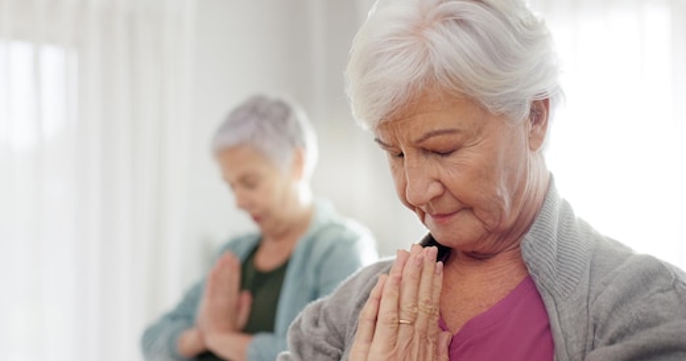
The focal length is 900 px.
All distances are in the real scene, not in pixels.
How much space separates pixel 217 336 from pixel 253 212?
339 millimetres

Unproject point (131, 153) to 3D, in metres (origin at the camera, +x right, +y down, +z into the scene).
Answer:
(-0.73, -0.09, 3.08)

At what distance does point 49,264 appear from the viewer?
288 centimetres

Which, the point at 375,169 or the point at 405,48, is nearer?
the point at 405,48

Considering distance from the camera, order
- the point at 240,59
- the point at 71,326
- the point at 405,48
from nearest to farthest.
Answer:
the point at 405,48, the point at 71,326, the point at 240,59

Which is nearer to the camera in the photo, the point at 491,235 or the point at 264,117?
the point at 491,235

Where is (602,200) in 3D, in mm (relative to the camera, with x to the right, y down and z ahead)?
(776, 61, 2691)

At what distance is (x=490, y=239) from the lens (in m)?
1.22

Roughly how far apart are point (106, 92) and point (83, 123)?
0.14 meters

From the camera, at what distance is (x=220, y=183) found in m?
3.50

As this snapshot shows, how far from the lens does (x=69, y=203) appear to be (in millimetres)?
2933

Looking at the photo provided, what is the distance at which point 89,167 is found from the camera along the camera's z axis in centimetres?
296

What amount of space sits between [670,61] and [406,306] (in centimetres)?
171

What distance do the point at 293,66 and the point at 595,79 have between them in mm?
1529

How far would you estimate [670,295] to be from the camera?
1039mm

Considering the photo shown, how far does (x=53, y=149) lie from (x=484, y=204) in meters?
2.07

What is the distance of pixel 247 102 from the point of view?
2.43 m

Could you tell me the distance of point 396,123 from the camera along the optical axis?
1.16 m

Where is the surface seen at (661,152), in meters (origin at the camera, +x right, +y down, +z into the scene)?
(0.91, -0.08, 2.57)

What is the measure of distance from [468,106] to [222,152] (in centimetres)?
138

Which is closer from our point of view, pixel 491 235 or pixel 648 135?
pixel 491 235

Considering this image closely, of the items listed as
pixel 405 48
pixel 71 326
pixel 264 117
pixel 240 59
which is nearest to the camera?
pixel 405 48

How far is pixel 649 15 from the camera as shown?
8.61 feet
